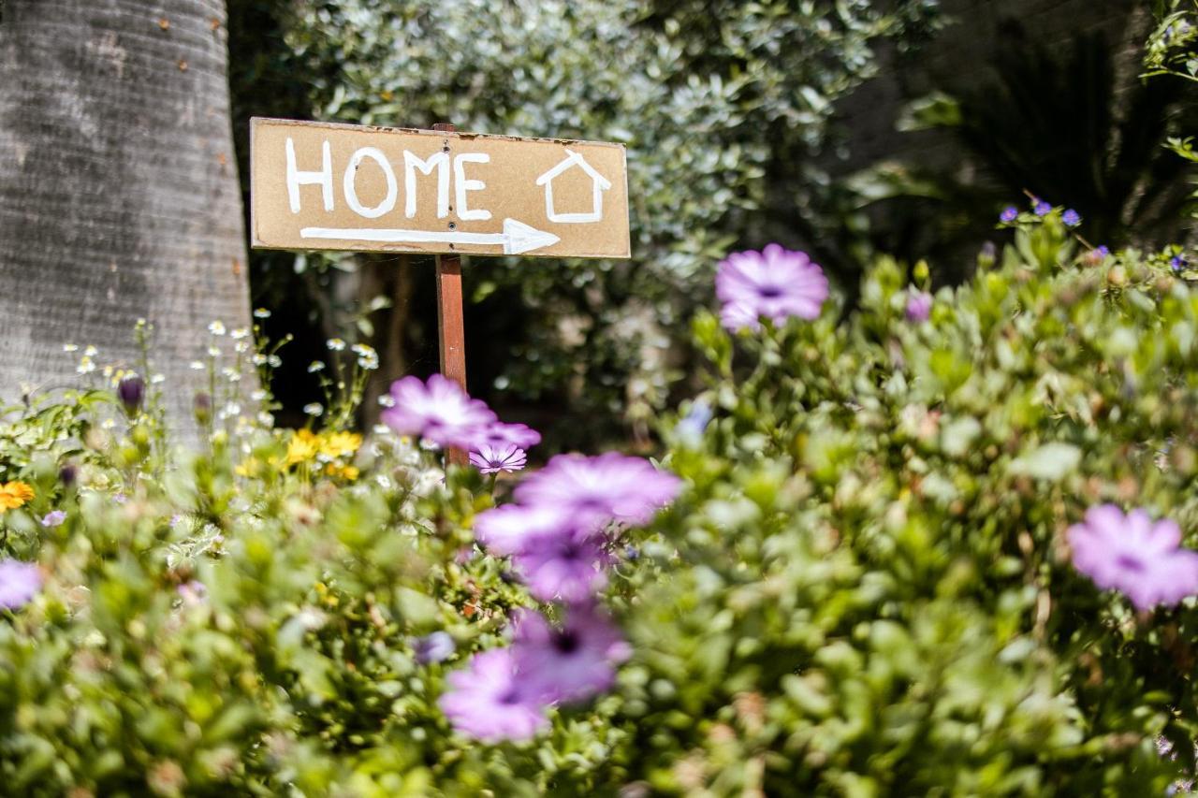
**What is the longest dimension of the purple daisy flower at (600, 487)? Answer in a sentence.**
The estimate for the length of the purple daisy flower at (600, 487) is 6.2 cm.

